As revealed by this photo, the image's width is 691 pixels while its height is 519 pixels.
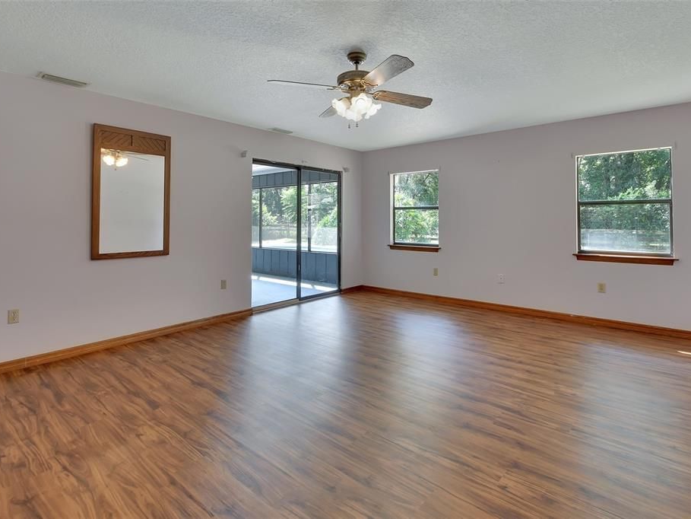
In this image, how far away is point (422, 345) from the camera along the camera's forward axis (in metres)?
3.96

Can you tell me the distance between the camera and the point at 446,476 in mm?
1896

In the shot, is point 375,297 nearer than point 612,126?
No

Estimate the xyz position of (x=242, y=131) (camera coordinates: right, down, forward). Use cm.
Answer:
(-132, -166, 514)

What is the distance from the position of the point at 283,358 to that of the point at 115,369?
140cm

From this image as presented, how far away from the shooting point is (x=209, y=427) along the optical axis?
2380 millimetres

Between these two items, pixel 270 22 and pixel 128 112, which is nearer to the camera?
pixel 270 22

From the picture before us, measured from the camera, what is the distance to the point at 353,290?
701cm

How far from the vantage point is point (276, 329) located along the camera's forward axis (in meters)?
4.59

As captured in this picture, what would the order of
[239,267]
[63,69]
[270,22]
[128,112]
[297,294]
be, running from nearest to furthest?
1. [270,22]
2. [63,69]
3. [128,112]
4. [239,267]
5. [297,294]

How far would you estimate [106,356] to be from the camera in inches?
147

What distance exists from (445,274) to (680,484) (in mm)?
4326

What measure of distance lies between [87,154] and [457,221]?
4.64 m

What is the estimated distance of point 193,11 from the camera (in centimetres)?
239

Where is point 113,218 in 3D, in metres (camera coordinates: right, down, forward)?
(-2.31, -0.40, 3.99)

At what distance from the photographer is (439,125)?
5.01m

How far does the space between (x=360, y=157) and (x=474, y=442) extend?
565 cm

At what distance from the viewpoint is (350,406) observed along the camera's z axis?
2627 millimetres

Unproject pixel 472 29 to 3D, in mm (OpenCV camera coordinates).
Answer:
(821, -1484, 2537)

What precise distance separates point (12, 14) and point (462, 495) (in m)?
3.66

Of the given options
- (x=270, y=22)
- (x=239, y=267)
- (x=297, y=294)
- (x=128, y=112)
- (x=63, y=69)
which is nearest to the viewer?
(x=270, y=22)

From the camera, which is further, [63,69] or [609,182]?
[609,182]

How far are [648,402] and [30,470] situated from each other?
3670 millimetres
